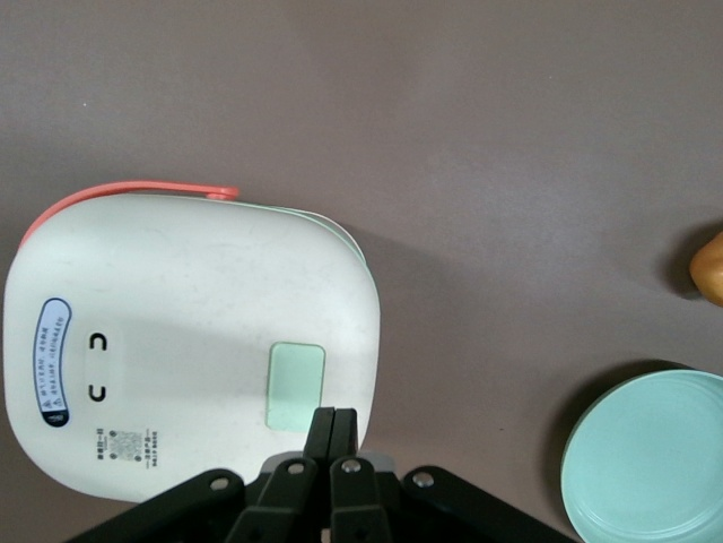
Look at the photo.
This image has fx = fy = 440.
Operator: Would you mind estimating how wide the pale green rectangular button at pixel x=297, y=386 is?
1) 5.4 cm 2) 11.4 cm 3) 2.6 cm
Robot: 3
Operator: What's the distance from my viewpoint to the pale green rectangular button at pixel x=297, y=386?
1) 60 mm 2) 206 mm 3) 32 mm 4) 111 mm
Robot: 2
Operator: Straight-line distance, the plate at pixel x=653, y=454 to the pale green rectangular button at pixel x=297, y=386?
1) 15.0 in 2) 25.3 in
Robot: 1
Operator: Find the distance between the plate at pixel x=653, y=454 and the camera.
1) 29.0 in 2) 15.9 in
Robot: 2
